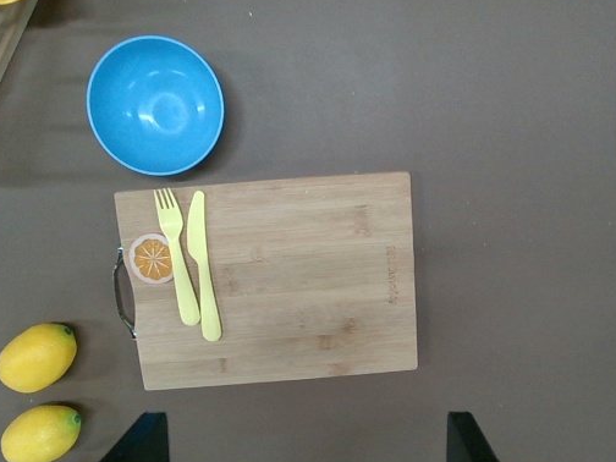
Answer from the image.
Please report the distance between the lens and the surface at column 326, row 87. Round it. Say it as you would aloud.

Fifty-three centimetres

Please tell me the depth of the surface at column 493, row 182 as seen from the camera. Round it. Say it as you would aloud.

Fifty-four centimetres

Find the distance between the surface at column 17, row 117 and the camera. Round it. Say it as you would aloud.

Fifty-four centimetres

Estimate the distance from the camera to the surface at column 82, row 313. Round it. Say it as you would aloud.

Fifty-seven centimetres

